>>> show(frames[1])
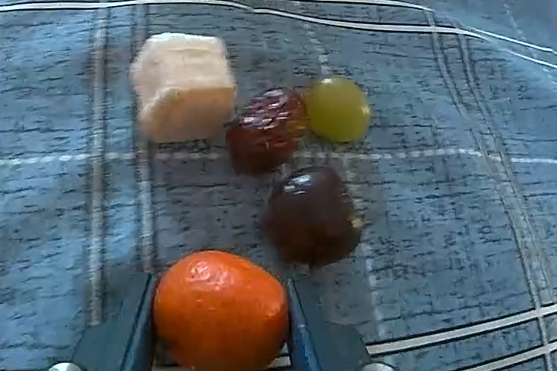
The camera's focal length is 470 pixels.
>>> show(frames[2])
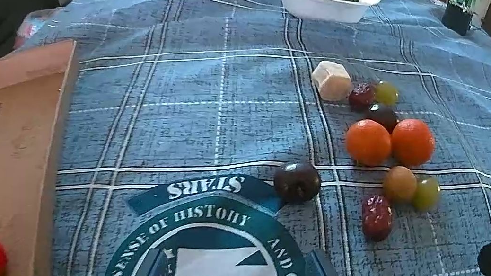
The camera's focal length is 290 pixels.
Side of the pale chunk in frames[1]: left.
